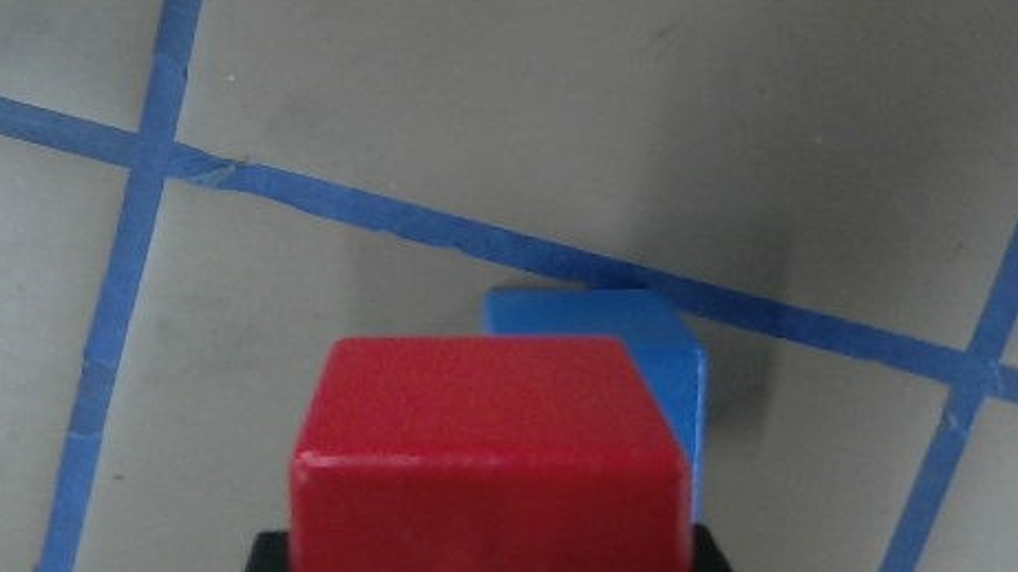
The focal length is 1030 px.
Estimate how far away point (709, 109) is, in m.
0.28
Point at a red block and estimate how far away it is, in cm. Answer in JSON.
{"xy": [493, 489], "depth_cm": 12.9}
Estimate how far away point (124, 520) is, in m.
0.30
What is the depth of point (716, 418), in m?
0.29
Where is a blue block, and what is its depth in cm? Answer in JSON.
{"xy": [665, 347], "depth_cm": 23.9}
